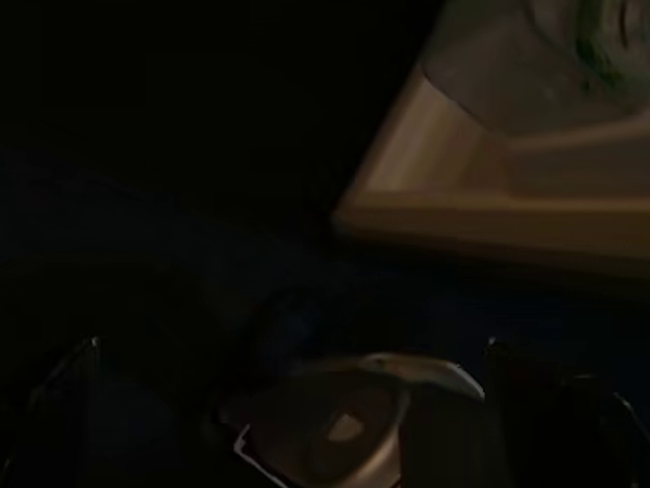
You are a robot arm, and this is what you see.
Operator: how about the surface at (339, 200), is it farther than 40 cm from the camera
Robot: yes
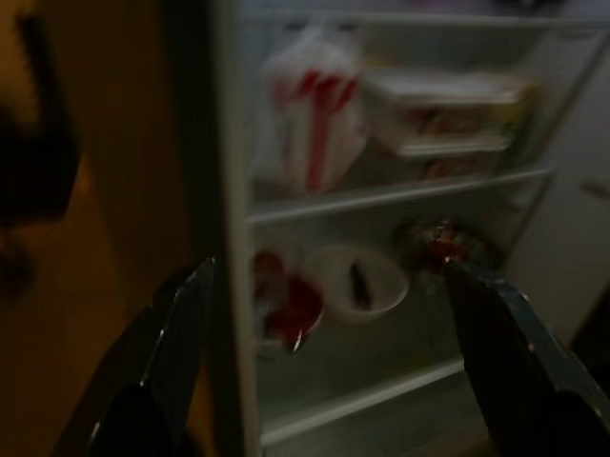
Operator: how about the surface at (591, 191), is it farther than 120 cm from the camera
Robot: no
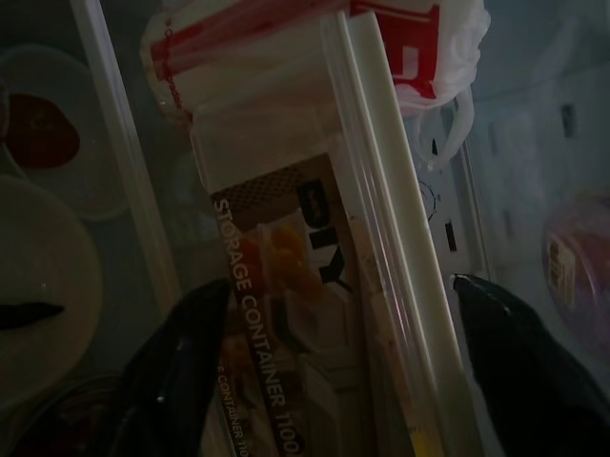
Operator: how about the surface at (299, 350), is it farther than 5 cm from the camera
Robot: yes
